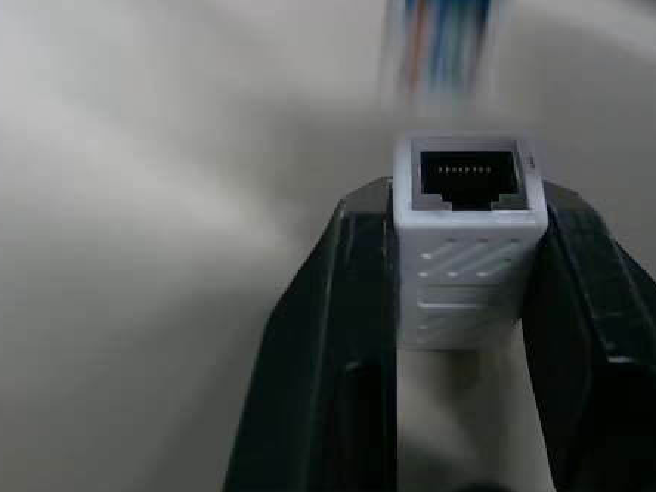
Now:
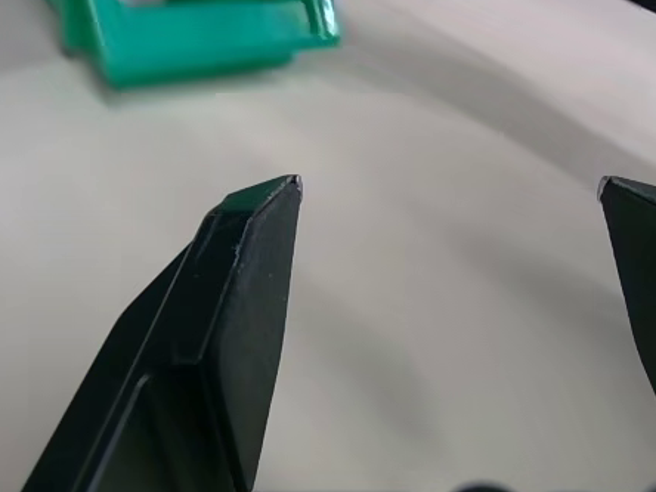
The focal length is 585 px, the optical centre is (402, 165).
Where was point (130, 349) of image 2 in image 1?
on the gripper
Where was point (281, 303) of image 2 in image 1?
on the gripper
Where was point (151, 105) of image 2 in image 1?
out of view
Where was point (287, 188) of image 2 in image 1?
on the gripper
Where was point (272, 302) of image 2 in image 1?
on the gripper
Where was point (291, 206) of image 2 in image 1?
on the gripper
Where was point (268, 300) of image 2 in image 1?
on the gripper
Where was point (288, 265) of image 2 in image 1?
on the gripper
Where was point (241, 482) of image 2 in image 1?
on the gripper
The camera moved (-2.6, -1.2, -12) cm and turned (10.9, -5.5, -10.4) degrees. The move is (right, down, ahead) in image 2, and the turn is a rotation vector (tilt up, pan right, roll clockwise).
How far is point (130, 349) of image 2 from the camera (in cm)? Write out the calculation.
Match in image 1: it moves with the camera, so can't triangulate
Estimated depth ~ 6.1 cm
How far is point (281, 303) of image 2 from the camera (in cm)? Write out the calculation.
Match in image 1: it moves with the camera, so can't triangulate
Estimated depth ~ 8.9 cm
